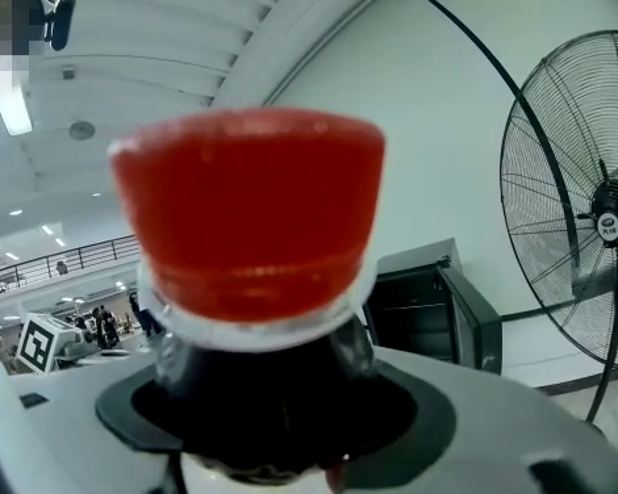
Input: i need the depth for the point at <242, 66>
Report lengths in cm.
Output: 126.7 centimeters.
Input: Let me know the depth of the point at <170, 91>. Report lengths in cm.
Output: 119.8 centimeters.
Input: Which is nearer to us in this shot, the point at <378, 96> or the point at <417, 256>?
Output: The point at <417, 256>.
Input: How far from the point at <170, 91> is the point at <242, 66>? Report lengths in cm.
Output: 67.9 centimeters.
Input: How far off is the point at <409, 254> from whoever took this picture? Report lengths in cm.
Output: 94.0 centimeters.
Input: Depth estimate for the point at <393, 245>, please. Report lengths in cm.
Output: 128.9 centimeters.
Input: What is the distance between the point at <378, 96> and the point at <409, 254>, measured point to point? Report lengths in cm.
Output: 97.5 centimeters.
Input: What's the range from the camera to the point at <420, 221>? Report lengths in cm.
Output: 115.8 centimeters.
